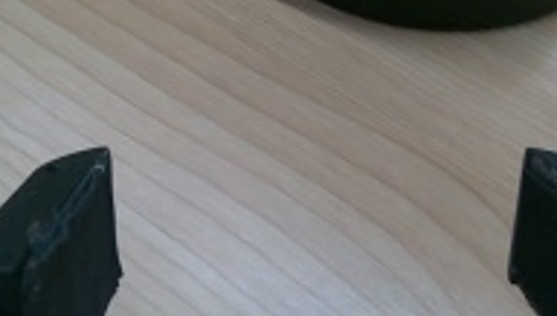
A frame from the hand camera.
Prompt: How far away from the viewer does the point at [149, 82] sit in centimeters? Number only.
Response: 18.5

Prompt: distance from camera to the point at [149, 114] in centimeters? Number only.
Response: 18.0

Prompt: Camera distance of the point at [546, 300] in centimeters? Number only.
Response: 9.0

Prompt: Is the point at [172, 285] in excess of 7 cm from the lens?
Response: Yes.

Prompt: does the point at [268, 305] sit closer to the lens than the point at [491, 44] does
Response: Yes.

